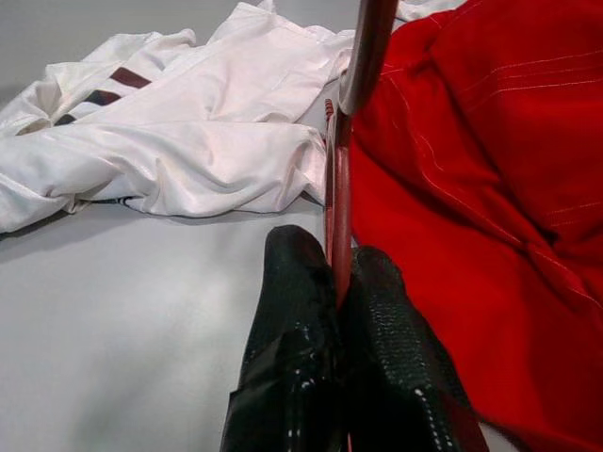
How much farther off is the spot at column 475, row 135 than the spot at column 496, row 283?
A: 1.8 inches B: 1.2 inches
=> A
Estimate, in the real 3D scene, the distance from the spot at column 475, row 135 to the spot at column 496, row 283.
A: 7.6 inches B: 3.8 inches
=> B
Which is further into the scene, the spot at column 171, row 84 or the spot at column 424, row 215?
A: the spot at column 171, row 84 B: the spot at column 424, row 215
=> A
